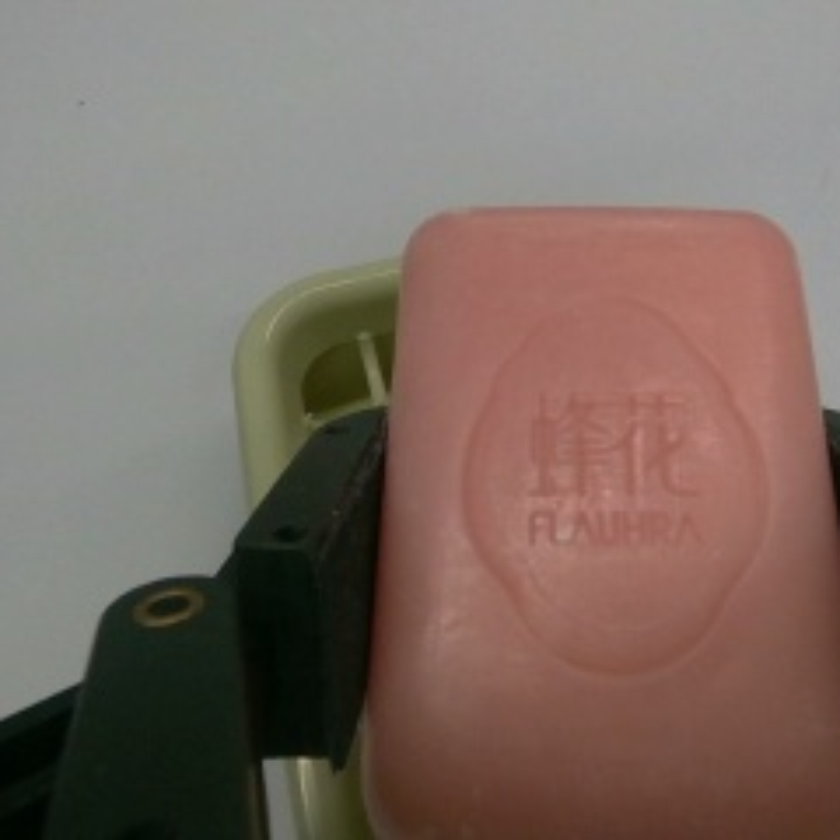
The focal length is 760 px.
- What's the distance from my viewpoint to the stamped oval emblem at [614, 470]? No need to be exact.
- The depth is 0.08 meters.
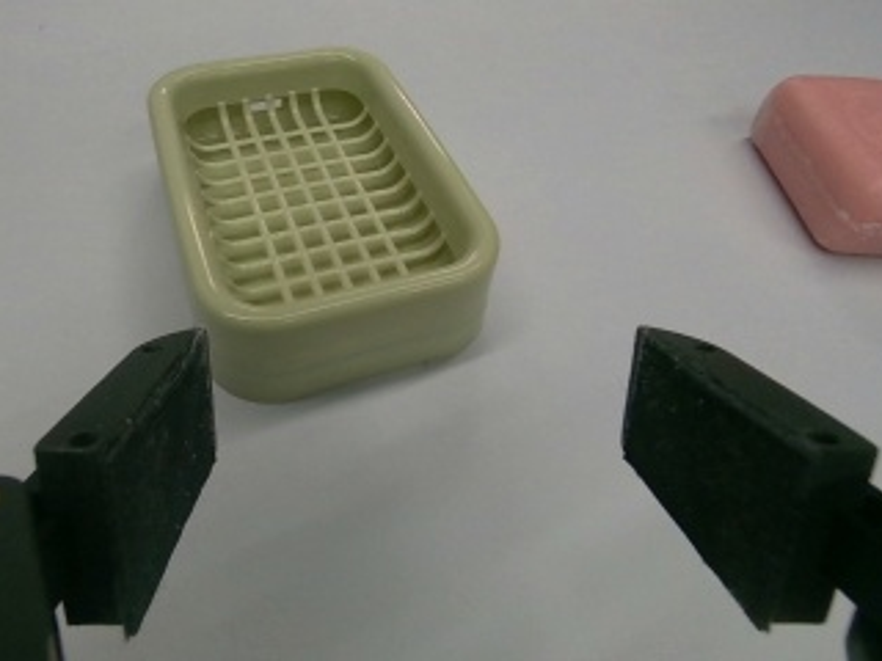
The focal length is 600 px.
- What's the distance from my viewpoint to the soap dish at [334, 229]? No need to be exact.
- The depth is 0.19 meters.
